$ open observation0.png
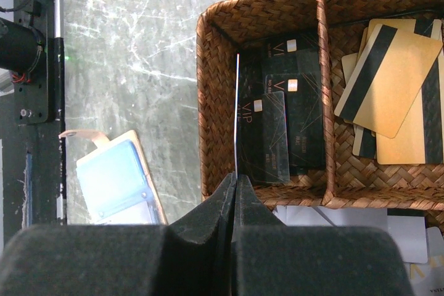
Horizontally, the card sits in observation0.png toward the right.
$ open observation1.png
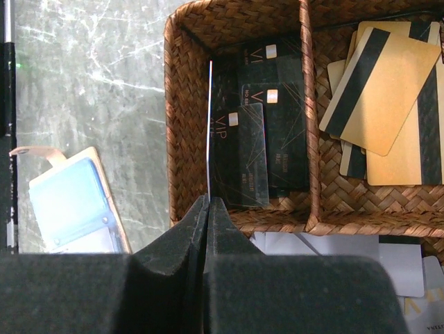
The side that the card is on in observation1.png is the right.
